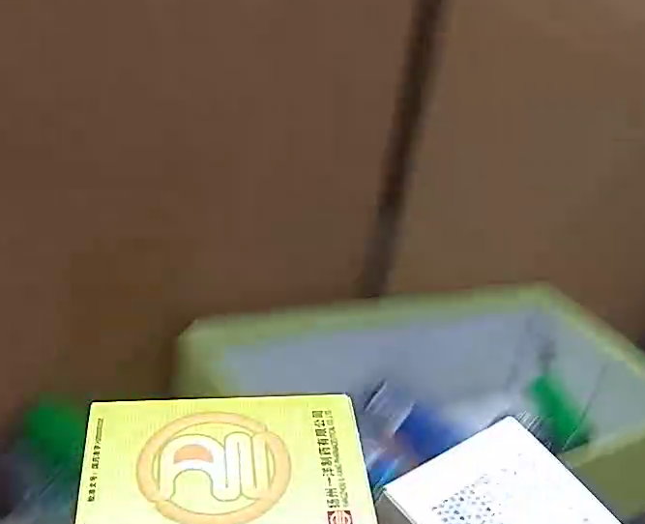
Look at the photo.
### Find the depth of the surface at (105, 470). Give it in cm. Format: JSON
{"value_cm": 12.4}

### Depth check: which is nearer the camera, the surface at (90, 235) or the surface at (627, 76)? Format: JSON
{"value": "surface at (90, 235)"}

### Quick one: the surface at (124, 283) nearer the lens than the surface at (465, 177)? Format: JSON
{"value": true}

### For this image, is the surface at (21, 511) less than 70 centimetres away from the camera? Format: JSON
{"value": true}

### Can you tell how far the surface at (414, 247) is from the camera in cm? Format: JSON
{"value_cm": 46.1}

